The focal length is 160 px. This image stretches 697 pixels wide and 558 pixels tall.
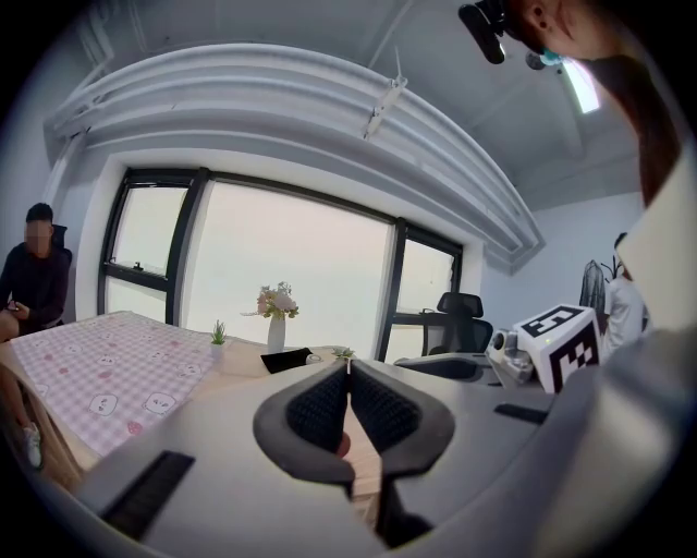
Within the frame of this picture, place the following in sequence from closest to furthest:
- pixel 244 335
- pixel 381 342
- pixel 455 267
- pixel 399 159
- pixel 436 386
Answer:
pixel 436 386
pixel 399 159
pixel 244 335
pixel 381 342
pixel 455 267

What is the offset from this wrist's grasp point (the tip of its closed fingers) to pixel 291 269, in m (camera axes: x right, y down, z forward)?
(-0.442, -0.125, 1.088)

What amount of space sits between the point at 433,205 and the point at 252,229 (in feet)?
4.82

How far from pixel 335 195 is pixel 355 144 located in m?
0.41

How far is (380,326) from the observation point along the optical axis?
139.0cm

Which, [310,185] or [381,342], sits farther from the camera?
[381,342]

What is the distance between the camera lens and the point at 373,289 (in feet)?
4.68

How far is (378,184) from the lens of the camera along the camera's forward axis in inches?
41.43

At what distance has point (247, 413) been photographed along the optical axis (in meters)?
0.04

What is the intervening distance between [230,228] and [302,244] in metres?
0.57

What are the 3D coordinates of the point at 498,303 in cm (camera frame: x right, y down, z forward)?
(195.4, 32.0, 171.0)

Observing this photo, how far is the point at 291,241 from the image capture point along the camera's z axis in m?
1.20

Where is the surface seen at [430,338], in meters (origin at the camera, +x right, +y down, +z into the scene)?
(0.651, 0.473, 1.192)

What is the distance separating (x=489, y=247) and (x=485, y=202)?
0.73 meters

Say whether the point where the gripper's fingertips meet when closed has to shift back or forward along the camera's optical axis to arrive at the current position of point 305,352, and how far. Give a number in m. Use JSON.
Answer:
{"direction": "forward", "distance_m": 0.615}

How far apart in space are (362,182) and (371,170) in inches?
5.69

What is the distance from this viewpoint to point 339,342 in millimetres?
1323

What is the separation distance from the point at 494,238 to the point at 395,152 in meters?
1.75

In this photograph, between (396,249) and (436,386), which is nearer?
(436,386)

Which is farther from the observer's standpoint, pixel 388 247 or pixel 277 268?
pixel 388 247

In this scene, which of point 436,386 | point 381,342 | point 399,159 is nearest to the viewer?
point 436,386

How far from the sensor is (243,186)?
1.06 m

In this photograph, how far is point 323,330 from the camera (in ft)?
4.21

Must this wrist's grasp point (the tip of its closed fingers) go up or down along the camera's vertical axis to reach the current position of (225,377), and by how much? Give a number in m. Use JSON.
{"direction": "down", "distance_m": 0.271}

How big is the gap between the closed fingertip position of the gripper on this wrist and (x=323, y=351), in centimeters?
77.8

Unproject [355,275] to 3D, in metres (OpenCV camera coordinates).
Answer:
(0.055, -0.033, 1.369)

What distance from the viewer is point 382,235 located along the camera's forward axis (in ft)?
4.78
